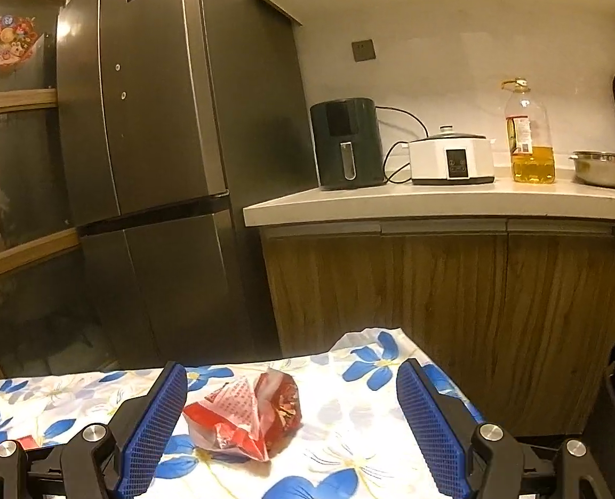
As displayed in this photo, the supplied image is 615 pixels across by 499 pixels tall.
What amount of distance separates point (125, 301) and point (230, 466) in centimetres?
93.6

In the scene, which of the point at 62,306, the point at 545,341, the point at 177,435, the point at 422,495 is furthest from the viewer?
the point at 62,306

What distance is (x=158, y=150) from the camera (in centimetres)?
75.6

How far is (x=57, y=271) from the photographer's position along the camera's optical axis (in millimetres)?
1017

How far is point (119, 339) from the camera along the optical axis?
1.078 meters

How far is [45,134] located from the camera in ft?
3.150

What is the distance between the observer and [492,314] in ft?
2.248

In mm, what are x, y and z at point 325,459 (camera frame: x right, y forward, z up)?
(18, 240, -178)

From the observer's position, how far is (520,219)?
614mm

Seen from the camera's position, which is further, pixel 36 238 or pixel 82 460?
pixel 36 238

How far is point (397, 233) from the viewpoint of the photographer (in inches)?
28.86

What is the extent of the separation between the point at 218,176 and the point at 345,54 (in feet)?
2.699

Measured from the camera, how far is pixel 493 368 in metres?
0.712

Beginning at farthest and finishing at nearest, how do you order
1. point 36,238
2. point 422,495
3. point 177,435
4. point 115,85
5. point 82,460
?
point 36,238
point 115,85
point 177,435
point 422,495
point 82,460

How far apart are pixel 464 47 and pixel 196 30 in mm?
954

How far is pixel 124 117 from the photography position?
0.771 m

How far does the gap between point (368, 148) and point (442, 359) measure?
2.240ft

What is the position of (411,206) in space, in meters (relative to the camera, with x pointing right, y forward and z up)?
(0.226, 0.691, 0.096)

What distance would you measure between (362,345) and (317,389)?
0.114 meters

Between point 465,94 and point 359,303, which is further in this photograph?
point 465,94

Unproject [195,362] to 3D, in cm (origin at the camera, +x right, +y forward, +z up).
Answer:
(-34.2, 92.2, -34.2)

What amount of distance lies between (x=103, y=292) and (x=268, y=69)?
98.0 cm

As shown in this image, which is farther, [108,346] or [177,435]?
[108,346]
